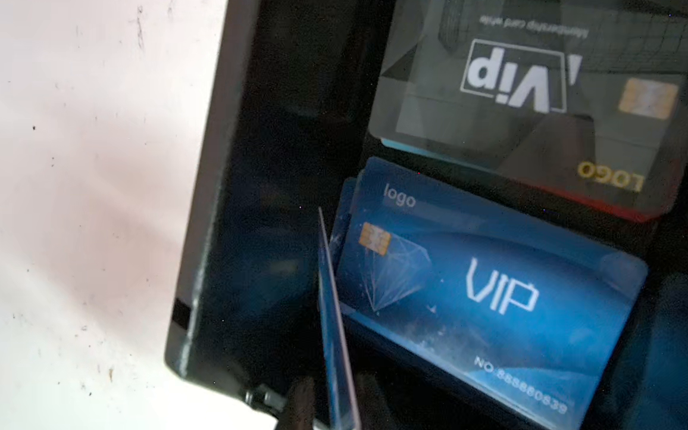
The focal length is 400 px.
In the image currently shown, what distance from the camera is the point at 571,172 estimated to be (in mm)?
114

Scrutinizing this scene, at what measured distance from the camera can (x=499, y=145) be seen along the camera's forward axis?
121mm

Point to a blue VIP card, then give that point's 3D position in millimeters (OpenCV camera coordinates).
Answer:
(482, 302), at (44, 25, 131)

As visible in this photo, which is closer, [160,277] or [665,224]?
[665,224]

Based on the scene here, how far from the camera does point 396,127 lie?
13.5 centimetres

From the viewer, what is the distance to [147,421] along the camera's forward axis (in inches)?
9.90

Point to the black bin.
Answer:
[241,124]

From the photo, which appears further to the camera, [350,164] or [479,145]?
[350,164]

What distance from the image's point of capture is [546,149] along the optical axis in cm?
11.6

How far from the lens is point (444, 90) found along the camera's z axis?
0.125 m

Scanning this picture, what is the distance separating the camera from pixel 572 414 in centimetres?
12.5

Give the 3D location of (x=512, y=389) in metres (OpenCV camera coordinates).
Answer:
(0.052, 0.050, 0.132)

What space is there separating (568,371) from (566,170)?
55 mm

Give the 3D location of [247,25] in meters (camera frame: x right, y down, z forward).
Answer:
(-0.022, -0.040, 0.086)

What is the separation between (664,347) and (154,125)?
22.8cm

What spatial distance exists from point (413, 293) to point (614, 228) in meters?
0.063

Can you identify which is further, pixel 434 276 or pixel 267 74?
pixel 434 276

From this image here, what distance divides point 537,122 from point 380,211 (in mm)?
57

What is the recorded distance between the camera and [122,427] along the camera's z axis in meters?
0.263

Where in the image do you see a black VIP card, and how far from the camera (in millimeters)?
[545,87], 113 millimeters
